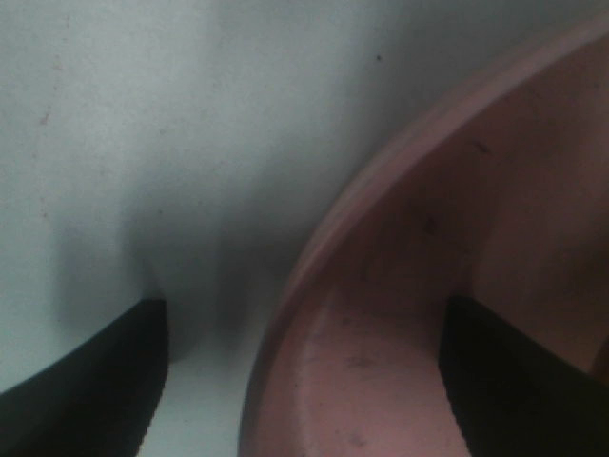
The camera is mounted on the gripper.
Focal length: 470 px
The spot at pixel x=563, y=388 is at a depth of 7.7 cm.
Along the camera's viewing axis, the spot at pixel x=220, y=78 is 9.3 cm out.
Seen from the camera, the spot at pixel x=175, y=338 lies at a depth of 11.2 cm.
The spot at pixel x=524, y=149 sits 9.7 cm from the camera.
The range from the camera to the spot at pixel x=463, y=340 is 10.7 cm.
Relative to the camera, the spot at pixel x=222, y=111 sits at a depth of 9.5 cm.
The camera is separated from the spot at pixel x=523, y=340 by 9.4 cm.
